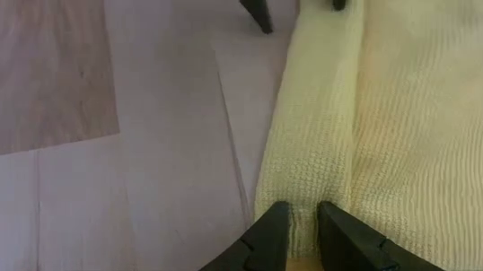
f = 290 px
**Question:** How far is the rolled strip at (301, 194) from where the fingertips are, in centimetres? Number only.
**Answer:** 1.1

